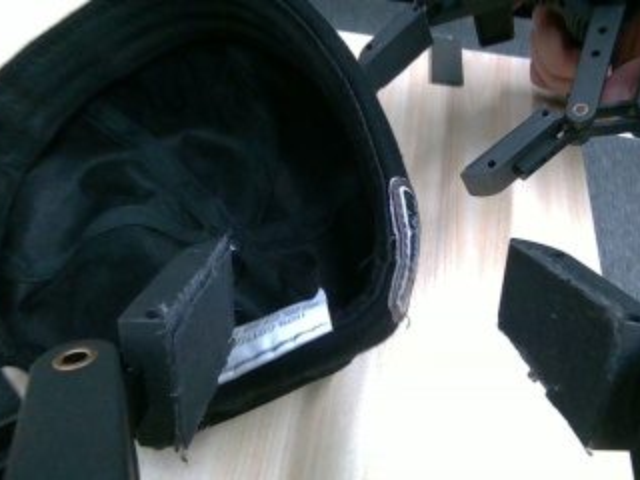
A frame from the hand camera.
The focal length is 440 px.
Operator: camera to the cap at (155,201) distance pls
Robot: Roughly 21.0 centimeters from the viewpoint.
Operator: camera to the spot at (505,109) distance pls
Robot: Roughly 27.1 centimeters from the viewpoint.
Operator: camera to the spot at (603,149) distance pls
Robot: Roughly 111.9 centimeters from the viewpoint.
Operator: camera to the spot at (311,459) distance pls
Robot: Roughly 17.2 centimeters from the viewpoint.
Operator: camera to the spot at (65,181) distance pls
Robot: Roughly 21.1 centimeters from the viewpoint.
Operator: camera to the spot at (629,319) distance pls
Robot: Roughly 6.5 centimeters from the viewpoint.
